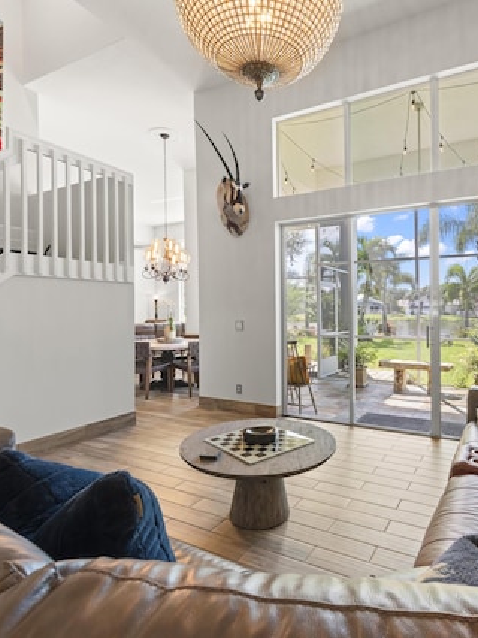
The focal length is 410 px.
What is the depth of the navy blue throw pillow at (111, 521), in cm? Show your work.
Edge pixels: (30, 539), (169, 541)
Physical size ≈ 28.0 cm
Size in pixels = sqrt((169 - 30)^2 + (541 - 539)^2) = 139 px
Distance = focal length * physical size / size in pixels = 410 * 28.0 / 139 = 82.6 cm
